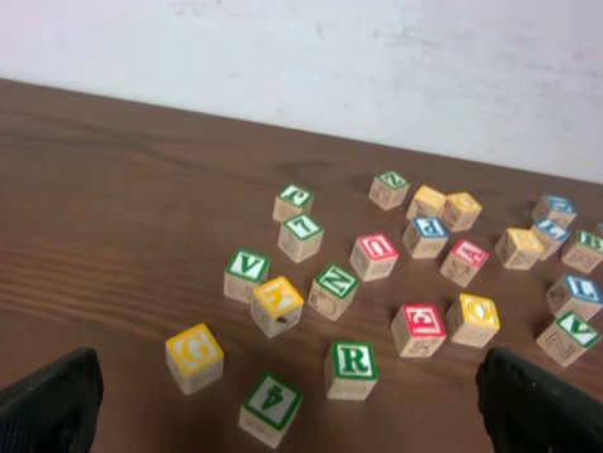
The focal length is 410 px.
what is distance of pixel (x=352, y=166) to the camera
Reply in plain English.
Measured from the camera, pixel (x=352, y=166) is 526 mm away.

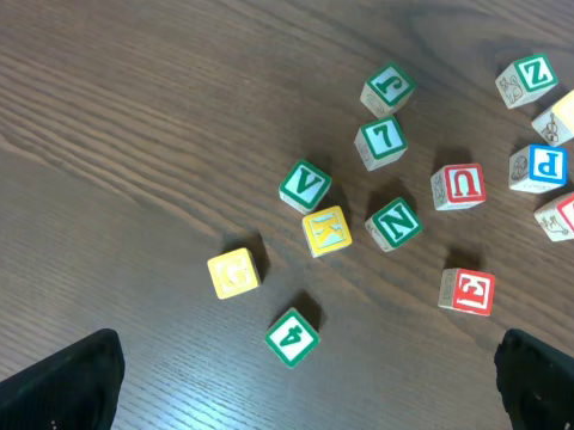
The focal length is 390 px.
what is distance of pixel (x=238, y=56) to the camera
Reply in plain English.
Measured from the camera, pixel (x=238, y=56) is 347 mm away.

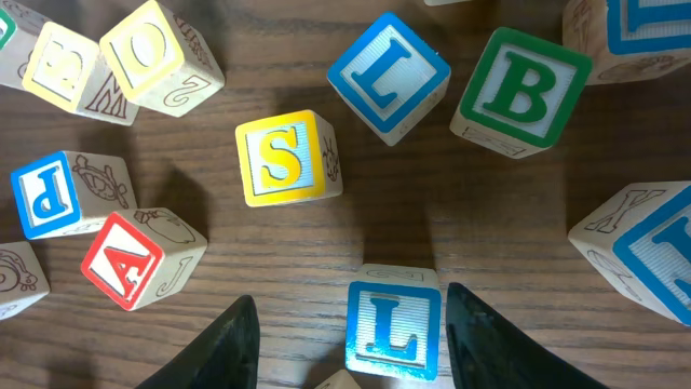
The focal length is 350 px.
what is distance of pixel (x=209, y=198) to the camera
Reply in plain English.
Measured from the camera, pixel (x=209, y=198) is 160 mm away.

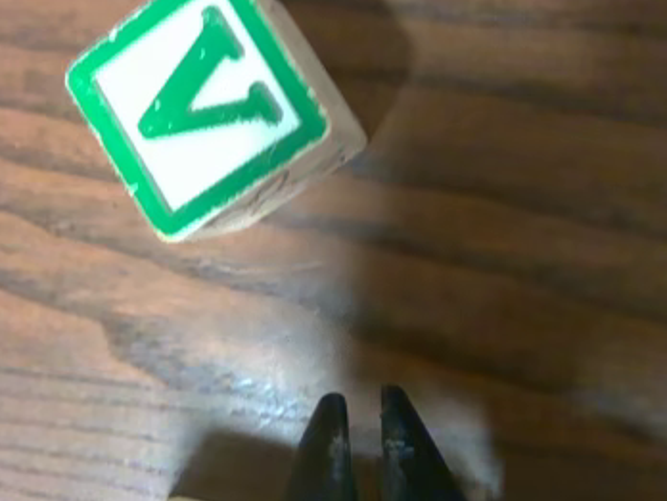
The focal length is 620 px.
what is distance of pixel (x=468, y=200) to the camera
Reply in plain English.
Measured from the camera, pixel (x=468, y=200) is 107 mm away.

